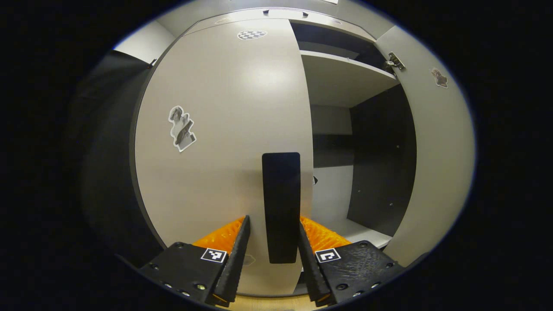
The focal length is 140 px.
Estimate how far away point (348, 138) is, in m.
0.435
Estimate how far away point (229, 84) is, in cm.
13.6
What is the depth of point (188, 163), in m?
0.136
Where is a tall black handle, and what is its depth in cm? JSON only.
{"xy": [281, 207], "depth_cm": 10.9}
